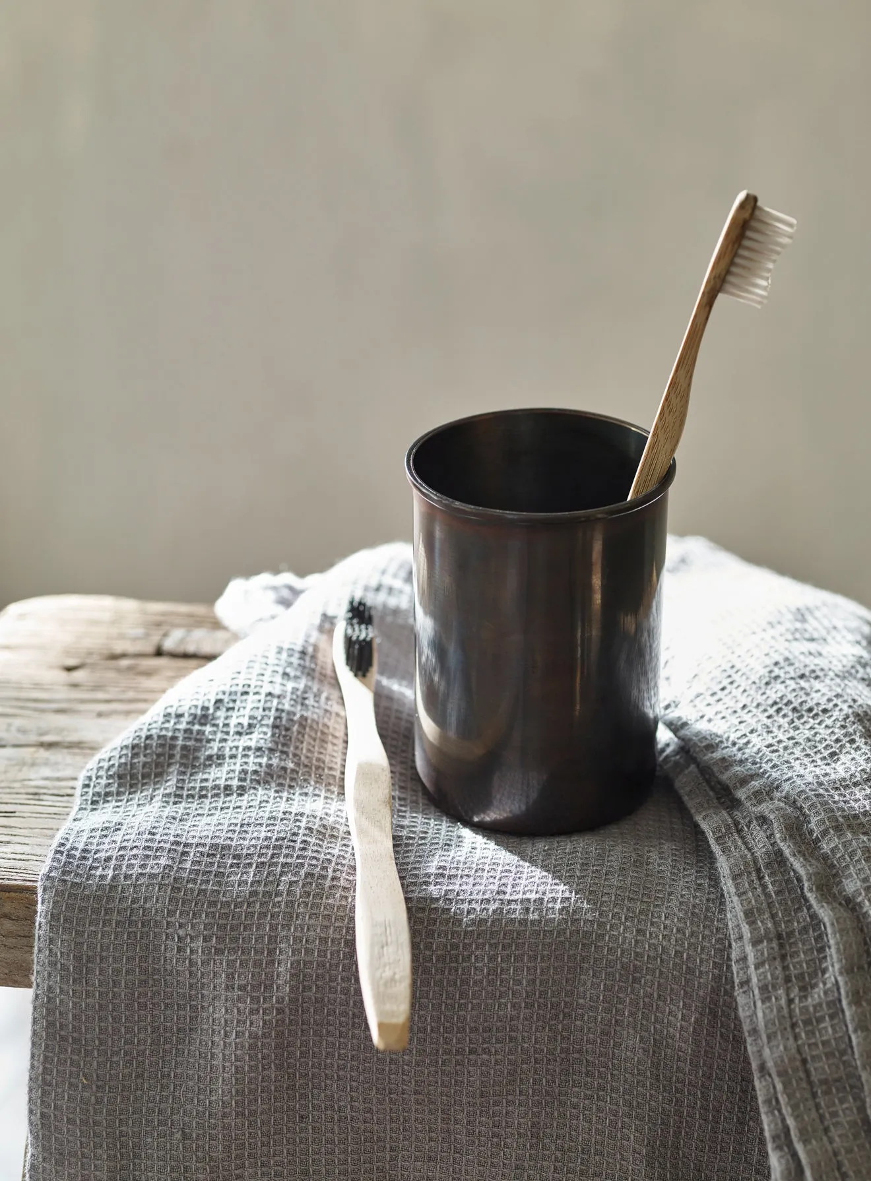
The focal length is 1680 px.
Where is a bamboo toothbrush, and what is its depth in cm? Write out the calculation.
Location: (373, 840)
Endpoints: (351, 599), (390, 1049)
Size in pixels = sqrt((390 - 351)^2 + (1049 - 599)^2) = 452 px
Real size ≈ 12.8 cm
Distance = focal length * real size / size in pixels = 1680 * 12.8 / 452 = 47.6 cm
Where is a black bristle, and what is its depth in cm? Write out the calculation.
Location: (358, 637)
Endpoints: (358, 599), (359, 675)
Size in pixels = sqrt((359 - 358)^2 + (675 - 599)^2) = 76 px
Real size ≈ 2.7 cm
Distance = focal length * real size / size in pixels = 1680 * 2.7 / 76 = 59.7 cm
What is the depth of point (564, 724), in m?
0.50
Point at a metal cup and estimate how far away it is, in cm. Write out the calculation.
Location: (537, 619)
Endpoints: (533, 410), (540, 832)
Size in pixels = sqrt((540 - 533)^2 + (832 - 410)^2) = 422 px
Real size ≈ 12.7 cm
Distance = focal length * real size / size in pixels = 1680 * 12.7 / 422 = 50.6 cm
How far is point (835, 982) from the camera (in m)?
0.45
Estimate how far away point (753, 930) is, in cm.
46.6
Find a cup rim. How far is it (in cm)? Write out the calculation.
Location: (516, 515)
Endpoints: (406, 468), (673, 479)
Size in pixels = sqrt((673 - 406)^2 + (479 - 468)^2) = 267 px
Real size ≈ 7.6 cm
Distance = focal length * real size / size in pixels = 1680 * 7.6 / 267 = 47.8 cm
